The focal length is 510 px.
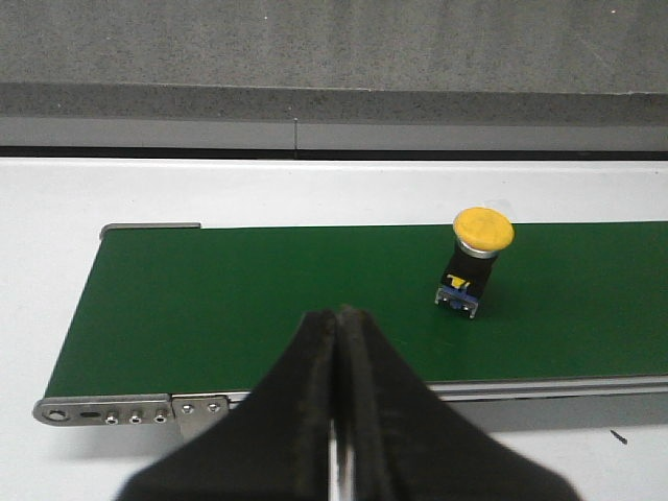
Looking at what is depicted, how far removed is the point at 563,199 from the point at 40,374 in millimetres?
538

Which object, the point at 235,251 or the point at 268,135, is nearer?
the point at 235,251

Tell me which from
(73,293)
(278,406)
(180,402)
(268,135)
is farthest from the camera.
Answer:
(268,135)

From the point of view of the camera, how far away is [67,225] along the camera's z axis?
0.511 meters

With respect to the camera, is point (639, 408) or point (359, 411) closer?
point (359, 411)

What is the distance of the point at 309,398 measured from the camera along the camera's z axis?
0.261 ft

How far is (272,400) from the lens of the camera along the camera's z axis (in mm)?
79

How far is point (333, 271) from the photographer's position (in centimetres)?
39.6

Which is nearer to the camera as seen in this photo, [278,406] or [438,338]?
[278,406]

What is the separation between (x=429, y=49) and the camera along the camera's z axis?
2.072ft

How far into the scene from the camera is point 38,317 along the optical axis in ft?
1.411

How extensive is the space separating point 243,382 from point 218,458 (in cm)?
27.3

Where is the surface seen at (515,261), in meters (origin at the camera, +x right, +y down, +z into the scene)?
(0.144, 0.027, 0.411)

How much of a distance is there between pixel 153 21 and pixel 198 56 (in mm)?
117

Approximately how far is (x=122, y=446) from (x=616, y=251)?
40.6 centimetres

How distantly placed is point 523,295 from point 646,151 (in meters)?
0.390

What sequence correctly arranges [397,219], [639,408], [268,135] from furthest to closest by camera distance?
[268,135], [397,219], [639,408]

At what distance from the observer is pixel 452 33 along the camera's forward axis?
0.670 m

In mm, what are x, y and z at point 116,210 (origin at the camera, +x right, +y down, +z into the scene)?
(-226, -18, 532)

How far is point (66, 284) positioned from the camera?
45.7 centimetres

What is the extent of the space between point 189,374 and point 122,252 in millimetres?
127

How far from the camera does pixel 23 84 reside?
20.75 inches

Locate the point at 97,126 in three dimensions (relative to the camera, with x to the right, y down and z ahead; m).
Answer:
(-0.264, -0.112, 0.573)
